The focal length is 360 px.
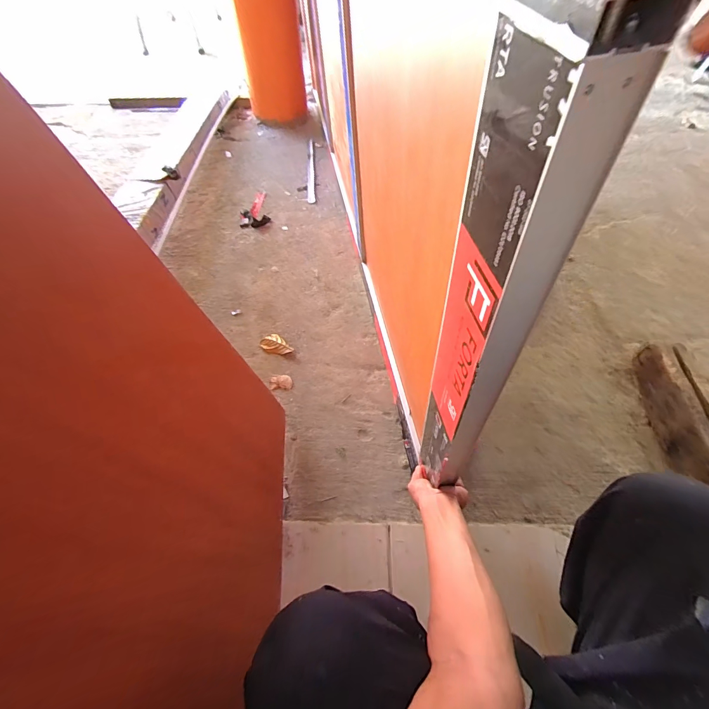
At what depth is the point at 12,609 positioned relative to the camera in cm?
22.9

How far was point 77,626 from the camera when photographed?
0.289 metres

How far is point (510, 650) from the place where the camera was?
34.7 centimetres

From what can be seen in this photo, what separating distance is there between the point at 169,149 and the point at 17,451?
1609mm

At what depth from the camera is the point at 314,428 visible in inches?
31.73

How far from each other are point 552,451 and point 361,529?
1.458ft

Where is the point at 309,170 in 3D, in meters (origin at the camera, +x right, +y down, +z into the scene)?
(-0.179, -0.723, 1.427)

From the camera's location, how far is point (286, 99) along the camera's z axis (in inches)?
64.89

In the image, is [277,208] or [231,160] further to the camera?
[231,160]

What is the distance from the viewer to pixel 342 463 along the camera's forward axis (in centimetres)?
76.3

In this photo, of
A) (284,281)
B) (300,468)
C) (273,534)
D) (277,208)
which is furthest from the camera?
(277,208)

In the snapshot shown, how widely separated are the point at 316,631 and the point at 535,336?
88.7cm

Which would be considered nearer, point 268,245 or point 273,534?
point 273,534

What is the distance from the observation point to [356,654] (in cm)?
30.0

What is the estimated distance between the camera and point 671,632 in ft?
1.043

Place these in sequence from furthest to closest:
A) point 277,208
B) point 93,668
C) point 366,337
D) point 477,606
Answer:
point 277,208 > point 366,337 > point 477,606 > point 93,668

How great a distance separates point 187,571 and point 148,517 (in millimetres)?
92

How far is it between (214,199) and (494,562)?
137.2 centimetres

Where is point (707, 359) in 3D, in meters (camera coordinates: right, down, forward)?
(0.896, 0.012, 0.920)

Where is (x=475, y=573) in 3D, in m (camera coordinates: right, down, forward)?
(0.140, 0.253, 0.418)

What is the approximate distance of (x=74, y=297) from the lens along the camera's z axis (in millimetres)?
332

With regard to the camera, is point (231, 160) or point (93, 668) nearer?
point (93, 668)

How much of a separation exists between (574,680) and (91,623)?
467 mm
